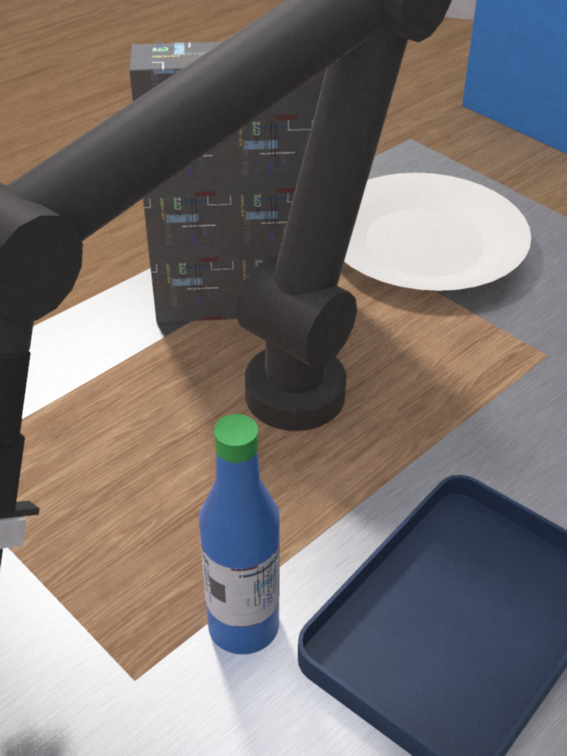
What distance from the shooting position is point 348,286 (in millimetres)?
1174

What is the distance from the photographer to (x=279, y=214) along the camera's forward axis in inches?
40.83

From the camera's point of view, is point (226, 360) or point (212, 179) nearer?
point (212, 179)

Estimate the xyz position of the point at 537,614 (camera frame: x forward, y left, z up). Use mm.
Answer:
(839, -213, -199)

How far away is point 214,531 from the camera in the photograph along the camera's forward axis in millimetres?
720

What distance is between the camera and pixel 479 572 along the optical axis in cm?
87.0

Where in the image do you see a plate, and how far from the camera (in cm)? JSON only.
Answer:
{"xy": [435, 232], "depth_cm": 124.9}

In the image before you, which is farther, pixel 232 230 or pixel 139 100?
pixel 232 230

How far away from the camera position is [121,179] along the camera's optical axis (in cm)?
70.2

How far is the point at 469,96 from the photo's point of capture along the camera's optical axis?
3.170 metres

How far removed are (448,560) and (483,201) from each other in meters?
0.566

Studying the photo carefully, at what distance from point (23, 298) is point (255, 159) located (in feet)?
1.265

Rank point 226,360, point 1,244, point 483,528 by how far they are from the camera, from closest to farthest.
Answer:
point 1,244, point 483,528, point 226,360

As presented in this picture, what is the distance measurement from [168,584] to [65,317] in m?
0.392

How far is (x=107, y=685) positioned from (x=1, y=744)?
0.089 m

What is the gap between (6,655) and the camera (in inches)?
31.94

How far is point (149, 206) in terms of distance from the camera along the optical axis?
40.09 inches

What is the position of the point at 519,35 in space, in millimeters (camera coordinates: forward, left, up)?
(2922, -691, 1002)
